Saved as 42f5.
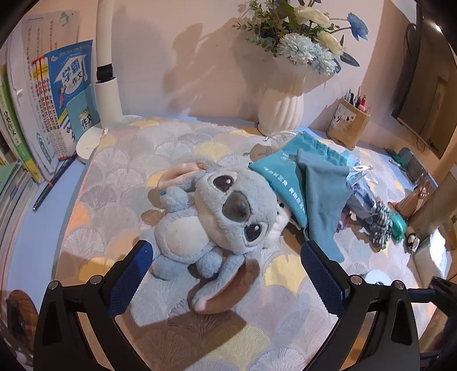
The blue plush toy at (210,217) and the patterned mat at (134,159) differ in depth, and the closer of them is the blue plush toy.
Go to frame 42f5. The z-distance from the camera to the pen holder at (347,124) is 35.2 centimetres.
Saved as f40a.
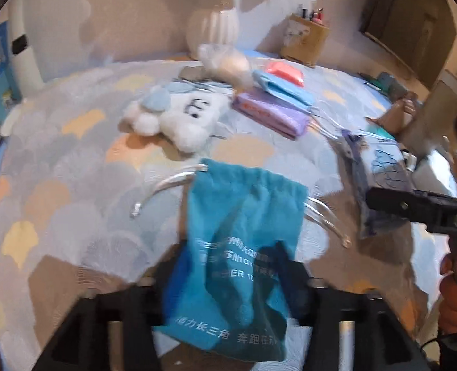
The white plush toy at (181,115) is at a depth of 14.8 centimetres.
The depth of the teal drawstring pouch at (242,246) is 11.0 centimetres.
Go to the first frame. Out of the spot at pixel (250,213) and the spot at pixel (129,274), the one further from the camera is the spot at pixel (250,213).
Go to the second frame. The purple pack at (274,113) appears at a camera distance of 19.1 centimetres.
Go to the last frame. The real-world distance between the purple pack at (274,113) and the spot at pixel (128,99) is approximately 16.8 centimetres.
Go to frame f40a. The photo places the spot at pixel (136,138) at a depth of 16.6 centimetres.
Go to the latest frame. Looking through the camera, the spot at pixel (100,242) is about 11.2 centimetres away.
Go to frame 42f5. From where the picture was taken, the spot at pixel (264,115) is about 32.0 centimetres away.
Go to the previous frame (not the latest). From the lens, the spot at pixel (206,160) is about 26.0 centimetres away.
